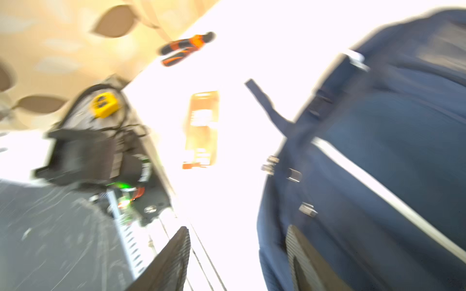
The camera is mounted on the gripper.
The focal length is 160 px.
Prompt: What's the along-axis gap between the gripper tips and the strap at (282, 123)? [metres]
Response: 0.226 metres

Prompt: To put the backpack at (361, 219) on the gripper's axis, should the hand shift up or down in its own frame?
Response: down

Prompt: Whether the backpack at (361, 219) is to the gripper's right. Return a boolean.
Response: true

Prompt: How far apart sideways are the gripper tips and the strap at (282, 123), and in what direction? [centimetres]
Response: right: 8.6 centimetres

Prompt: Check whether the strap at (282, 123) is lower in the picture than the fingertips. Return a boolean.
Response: false

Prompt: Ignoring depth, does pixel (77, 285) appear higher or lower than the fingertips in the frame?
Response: lower

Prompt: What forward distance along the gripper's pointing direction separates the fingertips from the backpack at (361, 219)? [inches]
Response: 1.8 inches

